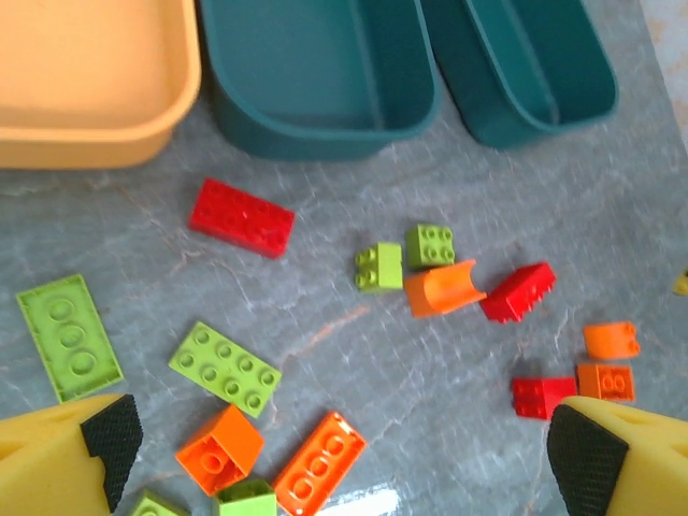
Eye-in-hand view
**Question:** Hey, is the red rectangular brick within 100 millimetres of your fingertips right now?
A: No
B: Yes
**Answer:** A

